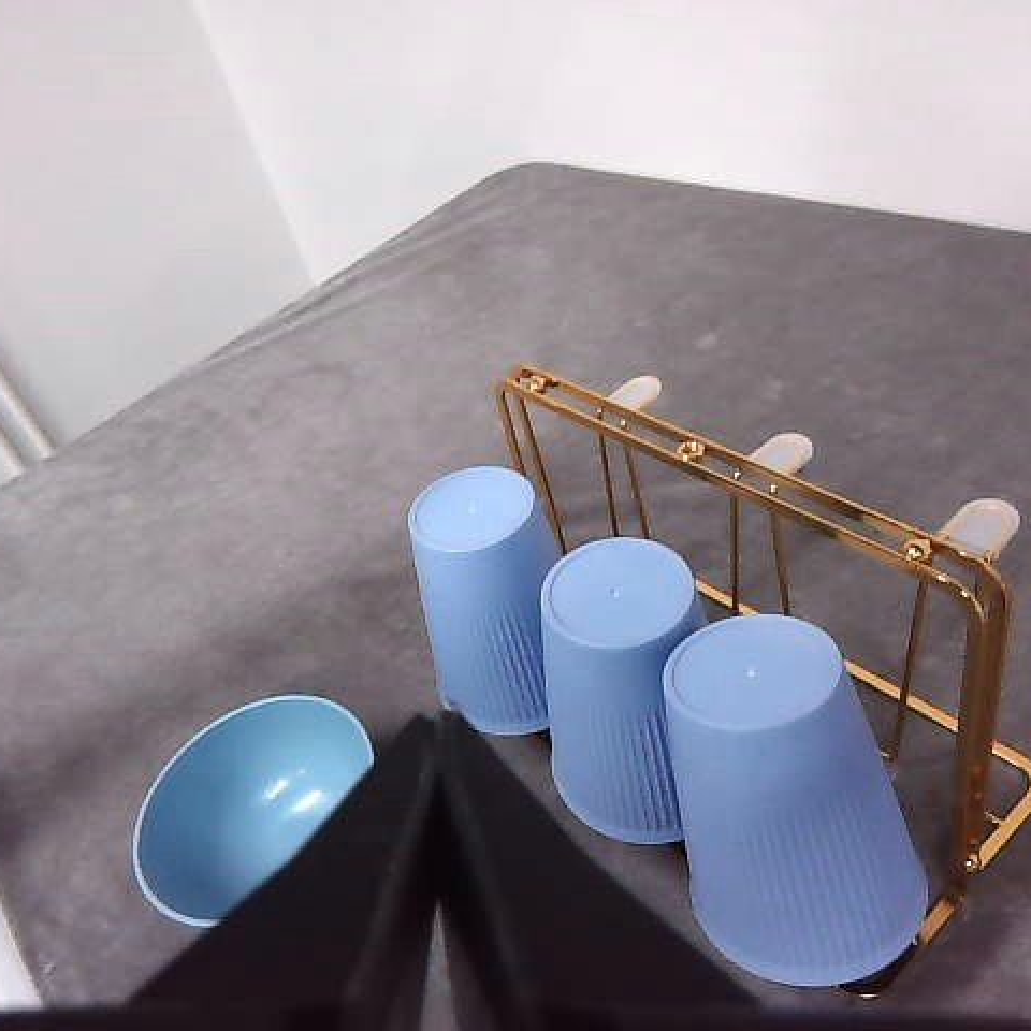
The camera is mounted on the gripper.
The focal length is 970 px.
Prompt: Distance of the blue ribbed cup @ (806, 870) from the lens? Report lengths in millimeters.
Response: 306 millimeters

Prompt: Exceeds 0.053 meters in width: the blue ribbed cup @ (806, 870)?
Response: yes

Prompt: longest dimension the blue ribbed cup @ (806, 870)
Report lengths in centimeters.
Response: 12.1 centimeters

